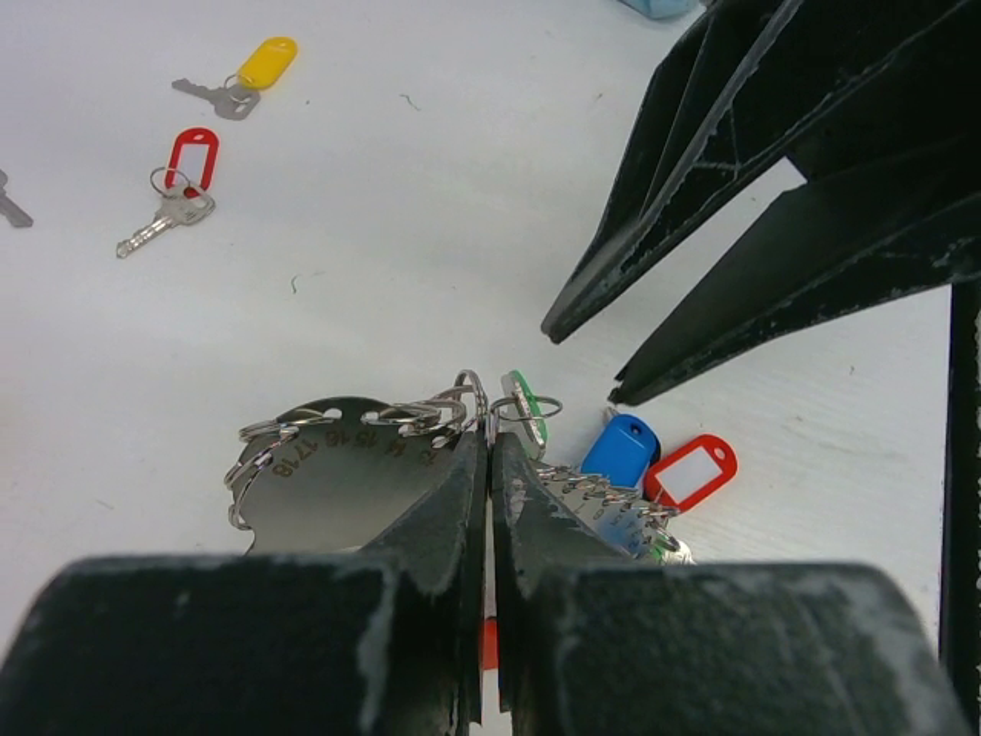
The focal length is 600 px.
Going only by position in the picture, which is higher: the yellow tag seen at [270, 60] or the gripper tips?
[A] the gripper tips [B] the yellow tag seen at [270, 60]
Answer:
[B] the yellow tag seen at [270, 60]
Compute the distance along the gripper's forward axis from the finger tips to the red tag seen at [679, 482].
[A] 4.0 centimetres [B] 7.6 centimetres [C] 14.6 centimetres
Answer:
[A] 4.0 centimetres
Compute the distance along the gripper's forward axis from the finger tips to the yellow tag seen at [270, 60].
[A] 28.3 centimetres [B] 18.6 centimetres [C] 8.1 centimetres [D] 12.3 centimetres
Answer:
[A] 28.3 centimetres
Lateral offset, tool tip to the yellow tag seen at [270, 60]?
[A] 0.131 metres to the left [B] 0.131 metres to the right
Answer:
[A] 0.131 metres to the left
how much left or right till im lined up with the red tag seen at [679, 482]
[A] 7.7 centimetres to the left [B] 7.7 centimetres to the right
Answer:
[B] 7.7 centimetres to the right
